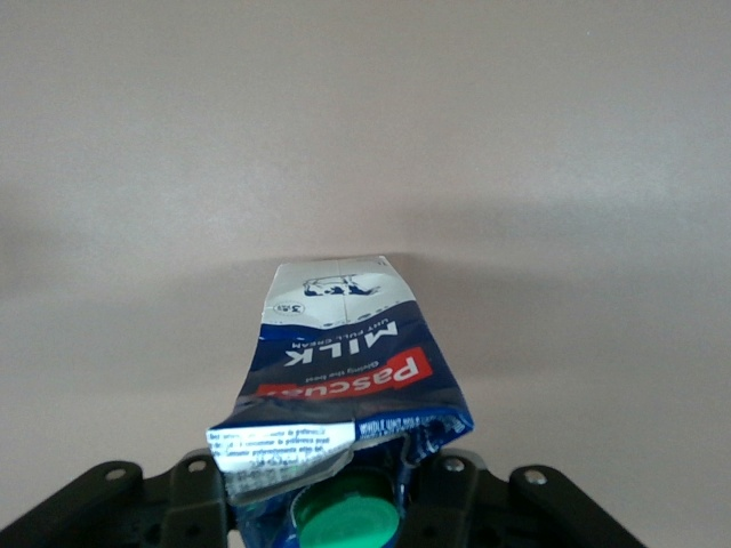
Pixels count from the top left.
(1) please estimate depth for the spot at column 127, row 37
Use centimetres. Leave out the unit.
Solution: 32.1
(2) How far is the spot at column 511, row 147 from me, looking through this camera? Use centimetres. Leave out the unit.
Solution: 34.4
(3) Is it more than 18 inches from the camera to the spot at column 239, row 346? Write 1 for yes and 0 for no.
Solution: 0
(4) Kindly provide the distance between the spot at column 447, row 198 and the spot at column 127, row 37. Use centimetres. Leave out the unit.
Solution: 26.5
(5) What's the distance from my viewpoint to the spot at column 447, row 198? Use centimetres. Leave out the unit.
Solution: 34.7
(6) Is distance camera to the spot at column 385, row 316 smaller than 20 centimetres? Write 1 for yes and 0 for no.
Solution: 1
